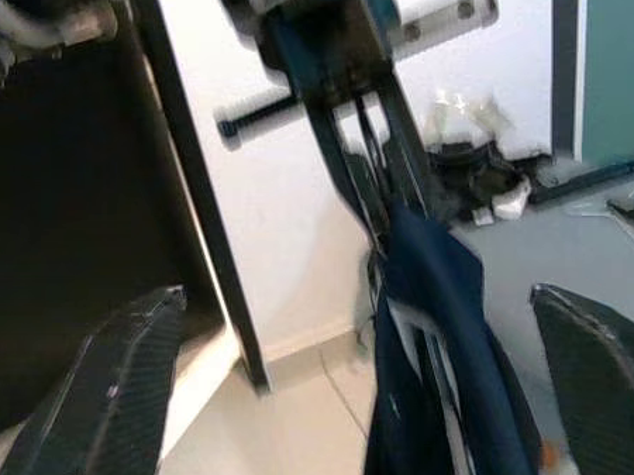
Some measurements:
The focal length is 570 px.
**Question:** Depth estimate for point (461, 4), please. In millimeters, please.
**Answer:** 215 mm.

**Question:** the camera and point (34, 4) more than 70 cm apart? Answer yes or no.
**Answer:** No.

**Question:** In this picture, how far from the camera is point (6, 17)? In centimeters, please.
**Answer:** 27.7 cm.

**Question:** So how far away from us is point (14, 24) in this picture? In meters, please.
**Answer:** 0.280 m.

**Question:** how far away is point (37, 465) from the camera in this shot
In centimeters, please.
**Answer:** 6.8 cm.

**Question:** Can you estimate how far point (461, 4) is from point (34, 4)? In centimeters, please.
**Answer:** 20.8 cm.

